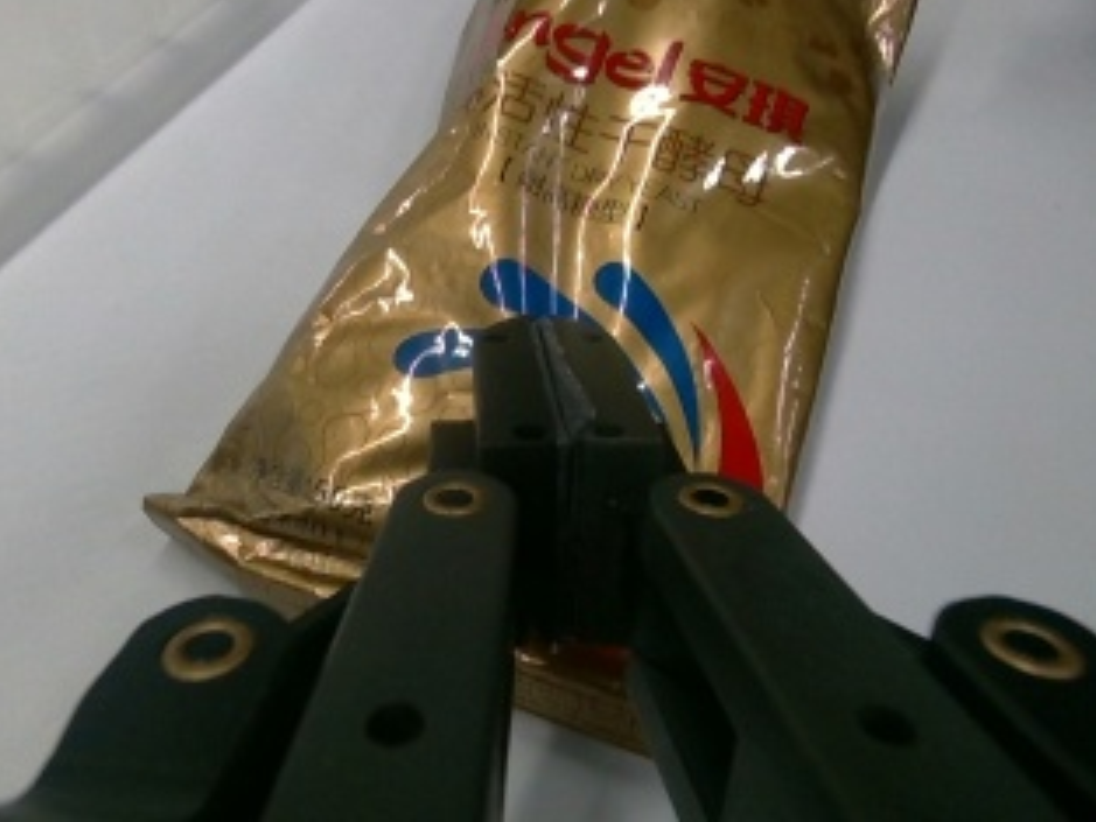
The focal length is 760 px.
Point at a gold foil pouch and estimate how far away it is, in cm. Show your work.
Position in the image: (628, 194)
Edge pixels: (410, 172), (803, 429)
Span in pixels = √((803 - 410)² + (429 - 172)²) = 470 px
True span ≈ 7.3 cm
Depth = focal length · true span / span in pixels = 760 · 7.3 / 470 = 11.8 cm
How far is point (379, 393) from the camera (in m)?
0.103
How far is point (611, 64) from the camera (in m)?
0.132
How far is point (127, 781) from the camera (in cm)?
4.8
